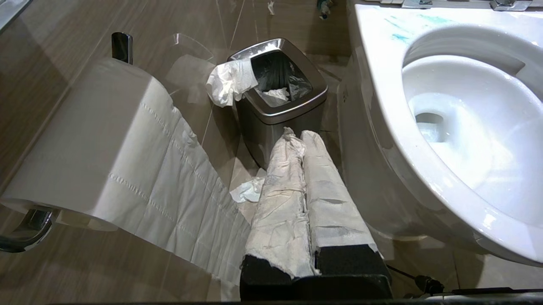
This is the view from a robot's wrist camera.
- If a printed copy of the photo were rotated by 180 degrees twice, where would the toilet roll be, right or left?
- Left.
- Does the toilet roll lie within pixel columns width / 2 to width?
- No.
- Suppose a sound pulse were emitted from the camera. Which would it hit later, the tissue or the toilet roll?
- The tissue.
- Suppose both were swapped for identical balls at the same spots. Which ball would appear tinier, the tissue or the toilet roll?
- The tissue.
